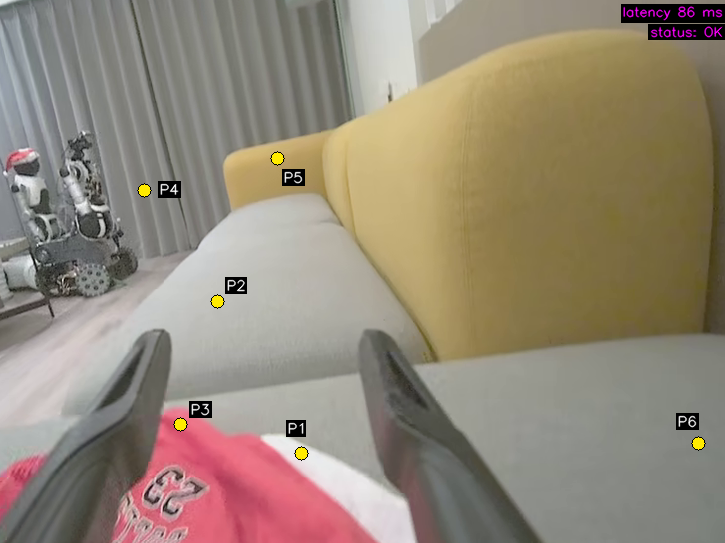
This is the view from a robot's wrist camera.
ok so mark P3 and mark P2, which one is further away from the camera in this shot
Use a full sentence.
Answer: Between mark P3 and mark P2, the more distant from the lens is mark P2.
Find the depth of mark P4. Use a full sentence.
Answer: From where the picture was taken, mark P4 is about 359.1 cm away.
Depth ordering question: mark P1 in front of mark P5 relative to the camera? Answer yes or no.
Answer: yes
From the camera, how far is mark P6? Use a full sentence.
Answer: The image puts mark P6 at a depth of 34.8 cm.
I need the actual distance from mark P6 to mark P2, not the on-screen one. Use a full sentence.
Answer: Between mark P6 and mark P2, the distance is 69.2 cm.
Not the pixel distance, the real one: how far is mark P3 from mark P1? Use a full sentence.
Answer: The vector from mark P3 to mark P1 has a length of 9.4 cm.
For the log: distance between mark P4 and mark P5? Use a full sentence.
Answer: distance from mark P4 to mark P5 is roughly 141.1 cm
